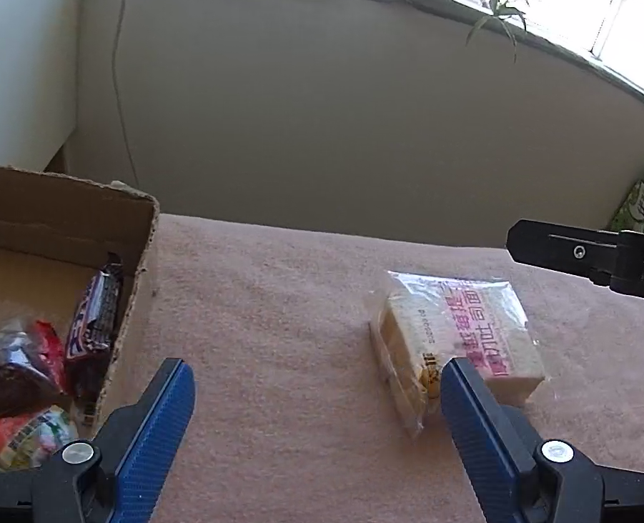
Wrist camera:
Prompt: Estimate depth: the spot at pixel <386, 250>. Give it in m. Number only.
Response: 0.354

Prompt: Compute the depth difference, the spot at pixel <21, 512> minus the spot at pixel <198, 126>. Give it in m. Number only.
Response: -0.588

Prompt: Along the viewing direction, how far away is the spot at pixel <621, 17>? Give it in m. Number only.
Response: 1.283

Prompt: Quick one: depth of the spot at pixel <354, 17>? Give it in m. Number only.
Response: 0.576

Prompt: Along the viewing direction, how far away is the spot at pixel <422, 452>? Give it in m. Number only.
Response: 0.223

